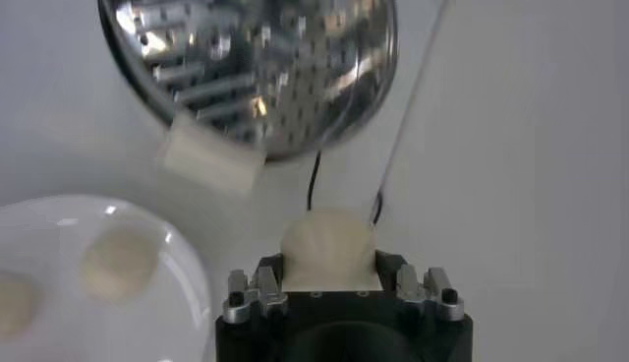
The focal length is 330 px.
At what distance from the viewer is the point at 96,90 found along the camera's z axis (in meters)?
0.412

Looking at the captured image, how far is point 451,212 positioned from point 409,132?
17.5 centimetres

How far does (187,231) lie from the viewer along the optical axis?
45.7 centimetres

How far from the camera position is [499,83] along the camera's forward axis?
26.05 inches

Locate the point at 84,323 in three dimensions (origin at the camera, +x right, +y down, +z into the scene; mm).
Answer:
(-285, 168, 393)

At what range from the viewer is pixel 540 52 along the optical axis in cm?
62.8

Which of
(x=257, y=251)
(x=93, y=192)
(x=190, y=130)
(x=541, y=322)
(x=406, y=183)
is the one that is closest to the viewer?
(x=190, y=130)

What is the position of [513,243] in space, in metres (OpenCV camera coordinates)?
(0.410, 0.123, 0.679)

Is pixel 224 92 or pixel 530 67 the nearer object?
pixel 224 92

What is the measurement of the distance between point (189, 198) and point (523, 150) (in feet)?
2.165

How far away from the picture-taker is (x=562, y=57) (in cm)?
63.2

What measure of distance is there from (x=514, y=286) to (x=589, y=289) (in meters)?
0.294

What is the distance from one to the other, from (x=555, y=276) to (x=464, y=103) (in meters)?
0.459

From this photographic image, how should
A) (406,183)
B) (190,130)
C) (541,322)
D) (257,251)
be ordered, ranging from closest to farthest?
(190,130)
(257,251)
(406,183)
(541,322)

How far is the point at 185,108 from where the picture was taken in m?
0.329

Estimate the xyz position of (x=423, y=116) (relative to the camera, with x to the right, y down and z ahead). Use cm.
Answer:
(21.0, -13.6, 65.0)

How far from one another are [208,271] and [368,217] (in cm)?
29.0

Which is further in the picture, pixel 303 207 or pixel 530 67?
pixel 530 67

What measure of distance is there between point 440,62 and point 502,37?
0.409 ft

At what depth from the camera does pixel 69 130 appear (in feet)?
1.302

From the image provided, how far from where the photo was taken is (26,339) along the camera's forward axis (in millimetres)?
367

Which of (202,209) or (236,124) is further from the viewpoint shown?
(202,209)

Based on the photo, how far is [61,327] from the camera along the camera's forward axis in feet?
1.254
